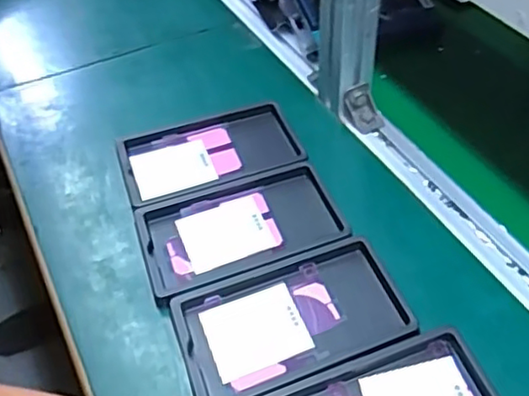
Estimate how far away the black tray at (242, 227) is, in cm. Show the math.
Edge pixels: (144, 265), (327, 195)
Real span ~ 16.3 cm
Span in pixels = sqrt((327 - 144)**2 + (265 - 195)**2) = 196 px
Focal length ~ 620 px
Depth = focal length * real span / span in pixels = 620 * 16.3 / 196 = 51.6 cm
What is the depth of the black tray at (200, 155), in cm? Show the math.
Edge pixels: (123, 176), (291, 133)
Real span ~ 16.3 cm
Span in pixels = sqrt((291 - 123)**2 + (176 - 133)**2) = 173 px
Depth = focal length * real span / span in pixels = 620 * 16.3 / 173 = 58.4 cm
